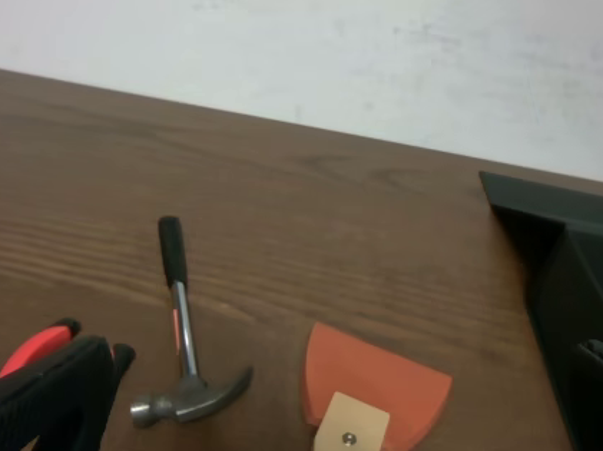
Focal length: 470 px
Is advancing the gripper 0.05 metres enough to take its fingertips past the hammer at x=194, y=401? Answer: Nope.
which direction does the hammer at x=194, y=401 need to go to line up with the gripper, right or left as seen in the picture? Answer: right
Seen from the wrist camera, is moving the orange scraper at x=391, y=385 toward the hammer at x=194, y=401 a move to the right or to the left? Answer: left
